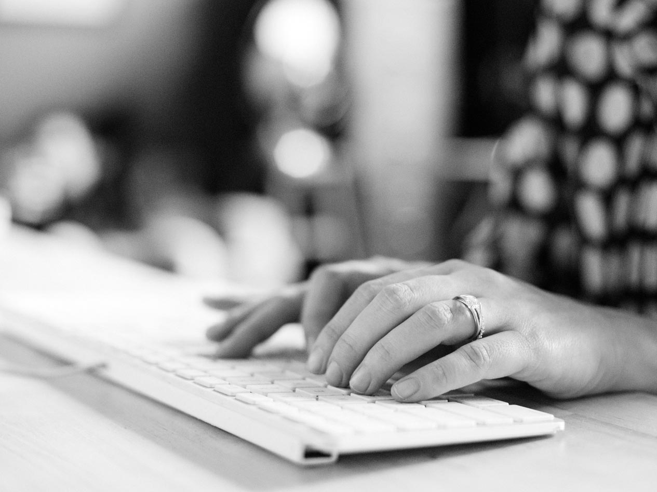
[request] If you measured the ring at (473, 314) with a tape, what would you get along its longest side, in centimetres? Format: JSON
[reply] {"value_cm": 1.9}
